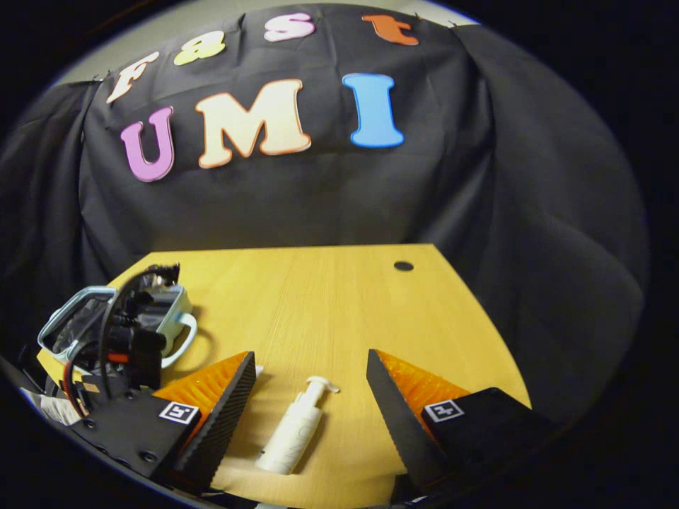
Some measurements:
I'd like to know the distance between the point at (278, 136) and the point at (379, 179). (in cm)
Approximately 37.9 centimeters.
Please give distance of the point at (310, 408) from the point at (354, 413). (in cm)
Approximately 6.8 centimeters.
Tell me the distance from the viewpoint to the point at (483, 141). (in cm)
Approximately 64.4 centimeters.
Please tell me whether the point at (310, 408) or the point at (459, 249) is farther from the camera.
The point at (459, 249).
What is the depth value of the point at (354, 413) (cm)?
Approximately 24.9 centimeters.
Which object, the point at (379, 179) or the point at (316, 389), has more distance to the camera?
The point at (379, 179).
